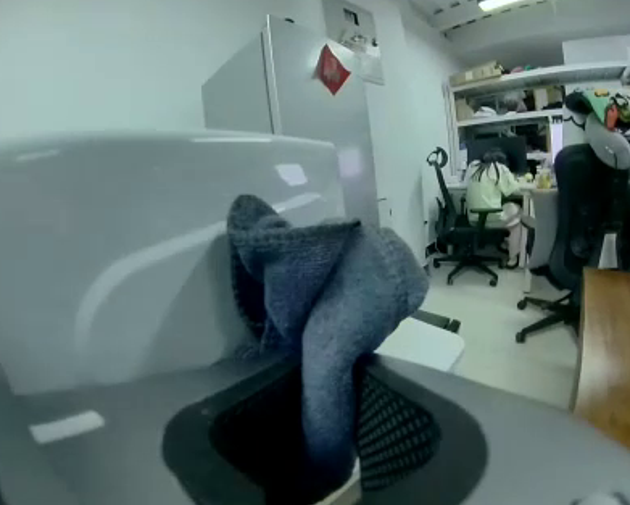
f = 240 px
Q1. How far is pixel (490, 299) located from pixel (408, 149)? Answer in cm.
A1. 127 centimeters.

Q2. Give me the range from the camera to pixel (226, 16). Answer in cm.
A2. 95 centimeters.

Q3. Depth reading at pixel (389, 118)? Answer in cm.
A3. 146 centimeters.

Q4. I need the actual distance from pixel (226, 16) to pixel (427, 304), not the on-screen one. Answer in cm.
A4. 223 centimeters.

